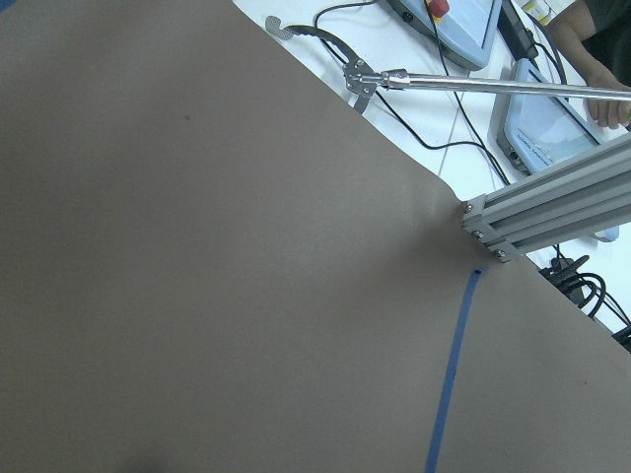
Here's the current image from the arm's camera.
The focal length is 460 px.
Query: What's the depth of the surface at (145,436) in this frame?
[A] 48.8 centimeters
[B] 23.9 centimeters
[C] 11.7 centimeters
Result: [B] 23.9 centimeters
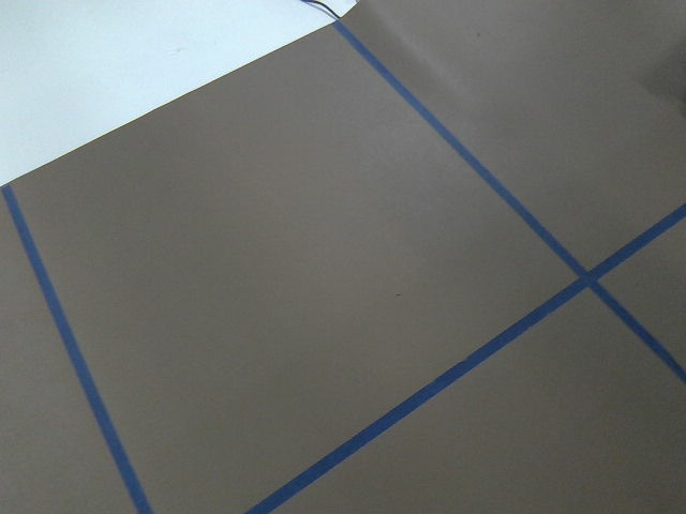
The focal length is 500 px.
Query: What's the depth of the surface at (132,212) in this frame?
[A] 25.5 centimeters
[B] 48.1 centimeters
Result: [B] 48.1 centimeters
